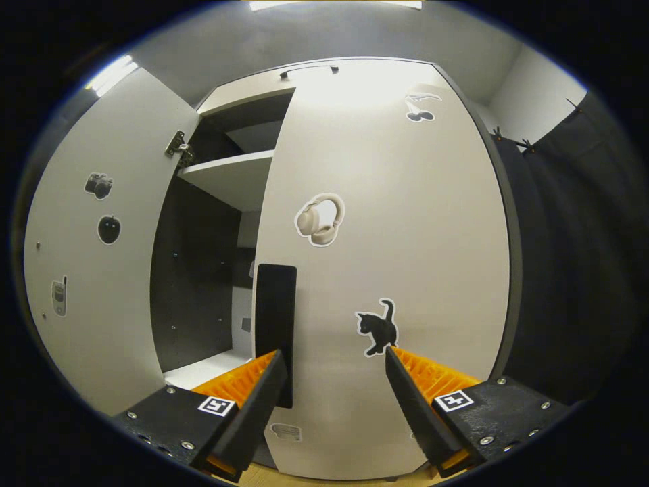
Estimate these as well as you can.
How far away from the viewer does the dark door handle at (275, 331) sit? Close to 15.3cm.
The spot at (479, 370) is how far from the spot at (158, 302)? Roughly 48.1cm.
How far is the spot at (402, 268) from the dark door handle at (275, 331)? ~12.1cm
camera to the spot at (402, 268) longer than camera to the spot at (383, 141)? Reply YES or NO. NO
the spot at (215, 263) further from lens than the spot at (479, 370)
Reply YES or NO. YES
